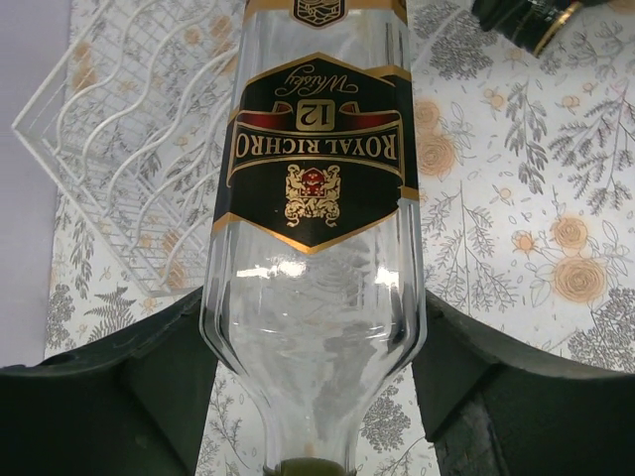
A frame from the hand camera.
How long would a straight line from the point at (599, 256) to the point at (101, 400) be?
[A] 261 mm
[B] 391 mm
B
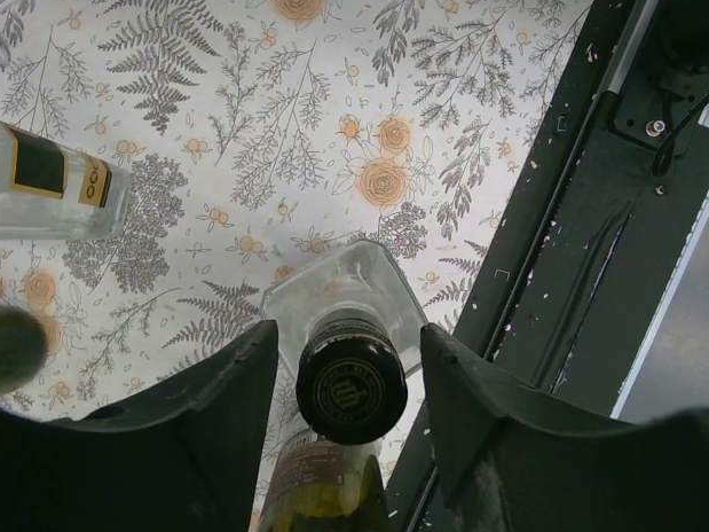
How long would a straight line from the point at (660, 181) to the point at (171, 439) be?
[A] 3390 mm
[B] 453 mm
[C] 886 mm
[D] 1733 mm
B
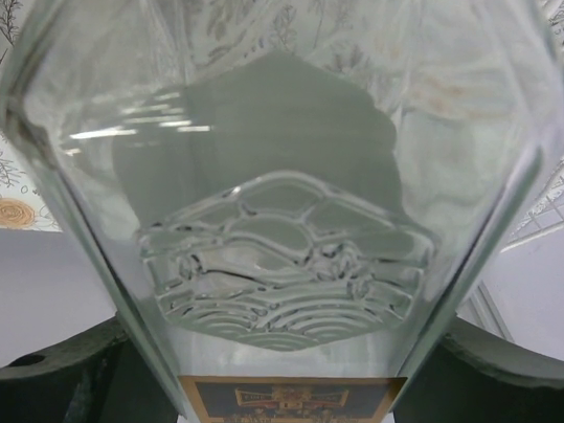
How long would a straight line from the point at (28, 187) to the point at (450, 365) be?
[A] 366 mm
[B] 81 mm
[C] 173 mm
A
